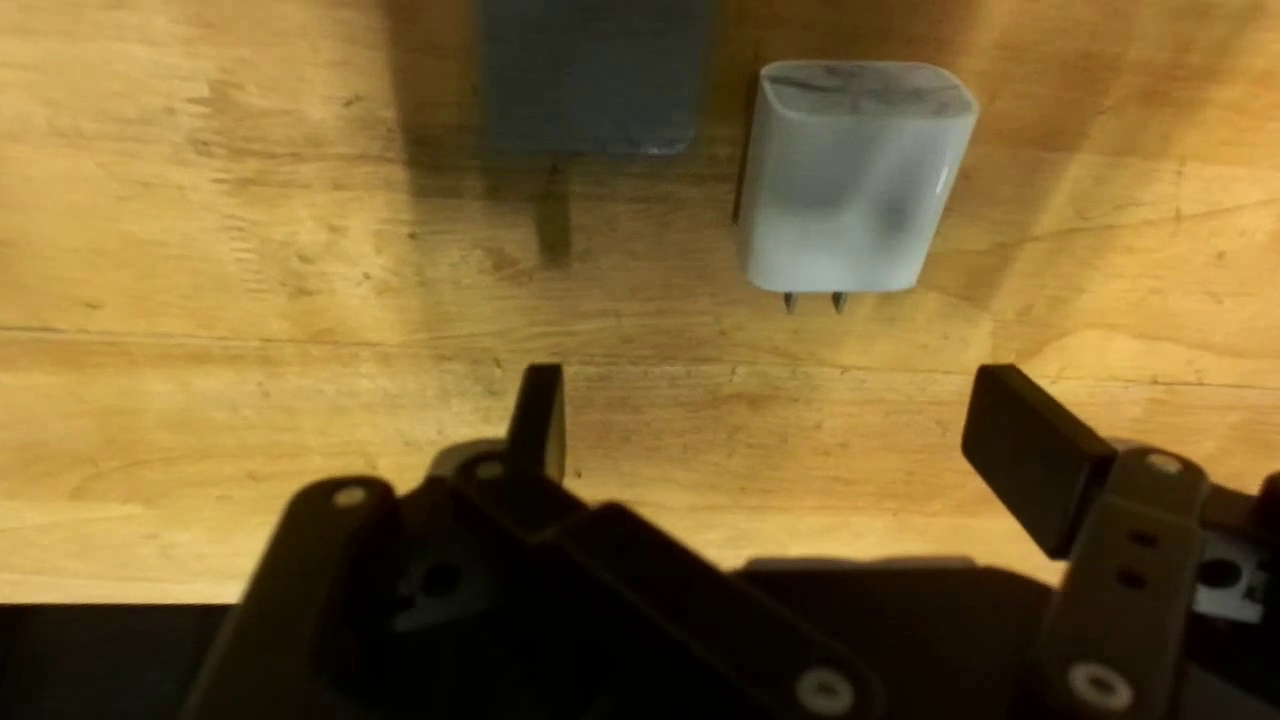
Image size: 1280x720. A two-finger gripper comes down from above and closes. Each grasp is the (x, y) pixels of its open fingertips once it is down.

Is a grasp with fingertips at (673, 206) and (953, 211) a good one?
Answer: Yes

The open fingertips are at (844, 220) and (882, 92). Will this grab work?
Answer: No

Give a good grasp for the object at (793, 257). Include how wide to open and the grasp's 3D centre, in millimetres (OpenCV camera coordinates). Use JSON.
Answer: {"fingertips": [[663, 159], [1002, 137]], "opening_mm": 77, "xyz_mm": [43, -49, 165]}

